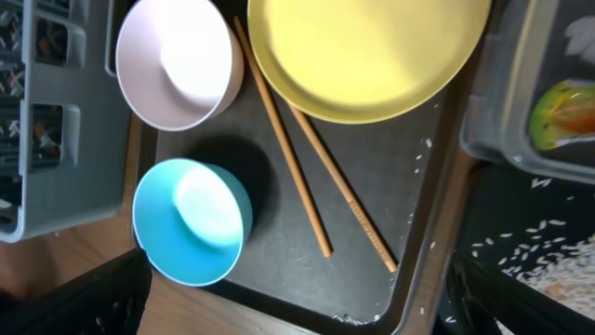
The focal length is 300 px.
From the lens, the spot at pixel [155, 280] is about 14 inches away.
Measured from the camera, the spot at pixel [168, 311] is 14 inches away.
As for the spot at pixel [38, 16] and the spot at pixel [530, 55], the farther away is the spot at pixel [38, 16].
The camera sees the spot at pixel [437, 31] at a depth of 9 inches.
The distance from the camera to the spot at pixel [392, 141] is 10 inches.
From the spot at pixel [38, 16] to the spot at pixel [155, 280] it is 11 inches.
